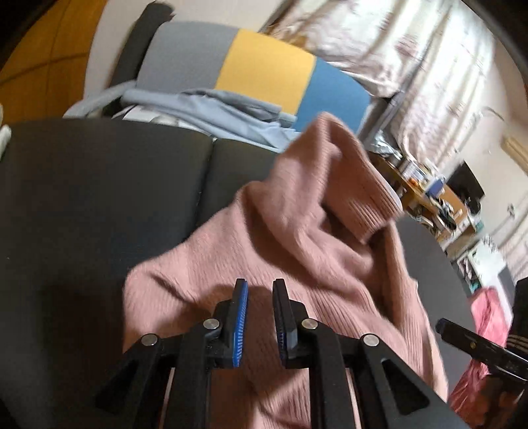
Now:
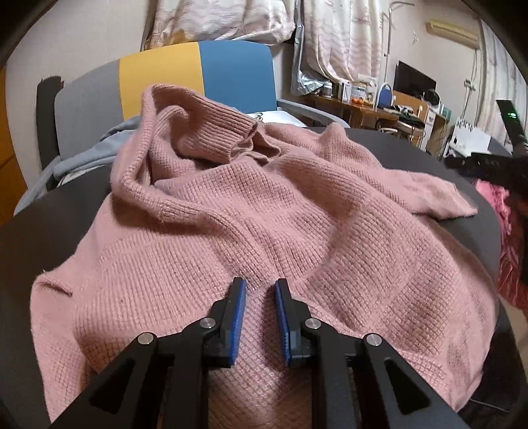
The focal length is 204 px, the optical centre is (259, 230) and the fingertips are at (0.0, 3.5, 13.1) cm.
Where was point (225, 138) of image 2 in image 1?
[371, 214]
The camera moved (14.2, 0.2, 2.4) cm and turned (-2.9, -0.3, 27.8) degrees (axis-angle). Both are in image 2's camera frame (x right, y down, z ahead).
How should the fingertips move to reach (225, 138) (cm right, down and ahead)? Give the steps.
Same point in image 1: (371, 214)
Lens distortion: too large to triangulate
Estimated depth ≈ 19.1 cm
Right of the camera ≈ -3.5 cm
Down from the camera ≈ -9.4 cm
Offset = (right, down, depth) − fingertips = (-3.5, -9.4, 19.1) − (0.0, 3.5, 13.1) = (-3.5, -12.9, 6.0) cm
If I closed now, would that point be between the fingertips? no
